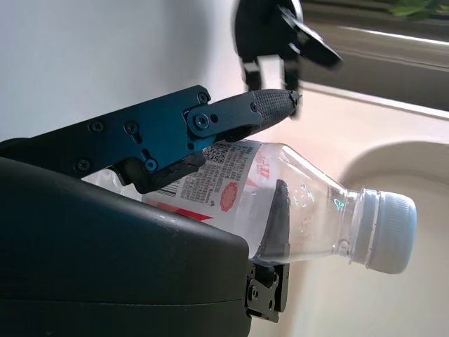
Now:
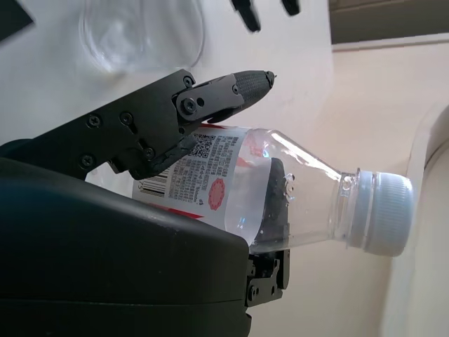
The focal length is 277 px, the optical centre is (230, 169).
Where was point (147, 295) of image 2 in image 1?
on the gripper
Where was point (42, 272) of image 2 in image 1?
on the gripper
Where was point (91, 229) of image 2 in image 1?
on the gripper
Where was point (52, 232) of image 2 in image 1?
on the gripper
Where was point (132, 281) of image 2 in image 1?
on the gripper
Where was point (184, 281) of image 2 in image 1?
on the gripper
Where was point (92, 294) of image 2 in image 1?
on the gripper
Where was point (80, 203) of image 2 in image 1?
on the gripper
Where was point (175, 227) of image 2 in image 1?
on the gripper
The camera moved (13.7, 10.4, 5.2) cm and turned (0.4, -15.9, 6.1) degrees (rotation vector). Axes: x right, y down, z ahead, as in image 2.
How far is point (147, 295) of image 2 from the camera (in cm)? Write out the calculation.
In image 1: it moves with the camera, so can't triangulate
Depth by eye ≈ 6.2 cm
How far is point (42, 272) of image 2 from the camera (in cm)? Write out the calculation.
In image 1: it moves with the camera, so can't triangulate
Depth by eye ≈ 4.9 cm
